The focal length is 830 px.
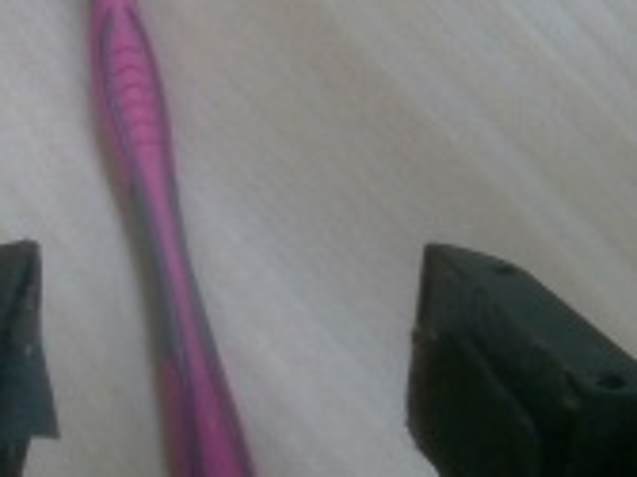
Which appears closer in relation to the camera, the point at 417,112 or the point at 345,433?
the point at 345,433

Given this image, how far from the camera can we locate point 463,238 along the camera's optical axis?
17.8cm

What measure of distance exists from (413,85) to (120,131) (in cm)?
6.5

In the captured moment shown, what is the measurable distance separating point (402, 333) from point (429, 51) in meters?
0.063

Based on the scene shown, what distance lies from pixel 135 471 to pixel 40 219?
0.165 feet

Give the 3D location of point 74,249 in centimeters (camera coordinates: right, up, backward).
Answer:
(-4.6, -0.2, -15.3)

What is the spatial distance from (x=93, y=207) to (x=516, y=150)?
9.1cm

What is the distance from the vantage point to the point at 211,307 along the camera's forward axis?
0.158m

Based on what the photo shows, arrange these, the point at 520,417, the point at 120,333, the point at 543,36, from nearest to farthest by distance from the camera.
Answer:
the point at 520,417, the point at 120,333, the point at 543,36

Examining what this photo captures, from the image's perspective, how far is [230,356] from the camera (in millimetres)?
156

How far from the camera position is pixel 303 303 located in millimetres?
163

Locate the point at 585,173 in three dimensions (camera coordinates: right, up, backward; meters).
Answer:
(0.055, 0.014, -0.191)

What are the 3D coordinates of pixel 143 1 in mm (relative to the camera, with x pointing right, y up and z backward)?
(-37, 50, -172)

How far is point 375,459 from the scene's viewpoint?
159 millimetres

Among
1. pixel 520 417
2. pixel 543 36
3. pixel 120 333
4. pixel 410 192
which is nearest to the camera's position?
pixel 520 417

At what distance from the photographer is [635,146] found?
7.76 inches

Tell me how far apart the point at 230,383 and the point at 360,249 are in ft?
0.125

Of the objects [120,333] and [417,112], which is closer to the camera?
[120,333]

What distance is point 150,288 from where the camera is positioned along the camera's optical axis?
0.509 feet

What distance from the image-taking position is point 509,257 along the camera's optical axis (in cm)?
18.0

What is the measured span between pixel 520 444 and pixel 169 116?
107mm

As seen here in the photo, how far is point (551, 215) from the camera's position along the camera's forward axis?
0.186 metres

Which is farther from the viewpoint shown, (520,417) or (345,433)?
(345,433)
